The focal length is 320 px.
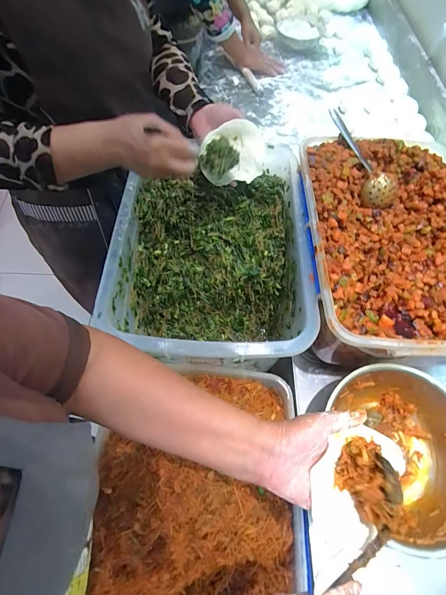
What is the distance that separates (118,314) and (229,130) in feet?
1.275

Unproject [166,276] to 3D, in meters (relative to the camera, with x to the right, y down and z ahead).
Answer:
(-0.110, -0.042, 0.631)

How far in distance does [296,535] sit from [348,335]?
0.892 ft

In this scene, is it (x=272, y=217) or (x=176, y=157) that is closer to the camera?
(x=176, y=157)

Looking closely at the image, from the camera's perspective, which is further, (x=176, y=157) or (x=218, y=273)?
(x=218, y=273)

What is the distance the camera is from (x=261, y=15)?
1.202 meters

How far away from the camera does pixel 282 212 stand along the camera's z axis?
0.655 metres

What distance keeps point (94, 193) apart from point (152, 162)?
258 mm

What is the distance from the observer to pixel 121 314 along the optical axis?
1.720 feet

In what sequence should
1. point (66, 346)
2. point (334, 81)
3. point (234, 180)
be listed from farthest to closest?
point (334, 81) → point (234, 180) → point (66, 346)

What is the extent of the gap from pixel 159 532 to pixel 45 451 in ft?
0.911

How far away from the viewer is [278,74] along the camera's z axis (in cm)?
106.5

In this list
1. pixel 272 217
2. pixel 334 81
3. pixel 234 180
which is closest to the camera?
pixel 234 180

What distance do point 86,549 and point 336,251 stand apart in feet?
1.574

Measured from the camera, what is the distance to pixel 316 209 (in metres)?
0.531

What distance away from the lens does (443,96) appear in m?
0.885

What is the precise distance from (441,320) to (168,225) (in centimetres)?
50.0

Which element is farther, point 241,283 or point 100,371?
point 241,283

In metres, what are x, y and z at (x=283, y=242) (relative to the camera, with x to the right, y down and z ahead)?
(0.116, -0.105, 0.621)

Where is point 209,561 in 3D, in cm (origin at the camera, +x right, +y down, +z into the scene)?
(-1.8, 34.9, 43.0)

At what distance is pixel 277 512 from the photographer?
1.467 feet

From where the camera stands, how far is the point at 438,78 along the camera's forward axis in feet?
2.974

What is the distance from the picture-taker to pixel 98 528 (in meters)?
0.439
